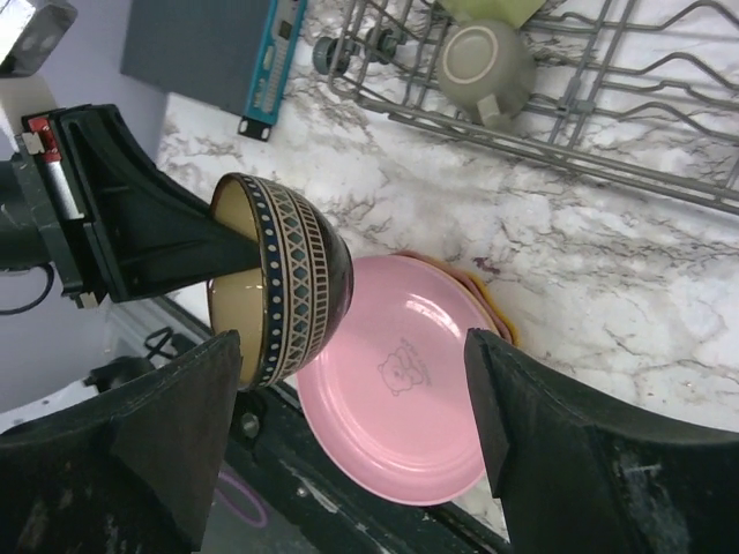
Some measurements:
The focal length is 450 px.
1. How far is the brown patterned bowl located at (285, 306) from where the picture was taken?
19.2cm
2. Approach-axis distance from fingertips to the pink plate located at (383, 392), please.
9.6cm
3. Project the fingertip-to-dish rack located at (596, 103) vector onto the approach axis: how long is it?
22.6cm
4. Is it a move to the right to line the TCP up with the pink plate? Write 1 for yes and 0 for no.
1
5. The brown patterned bowl, relative to the gripper: left side or right side?
left
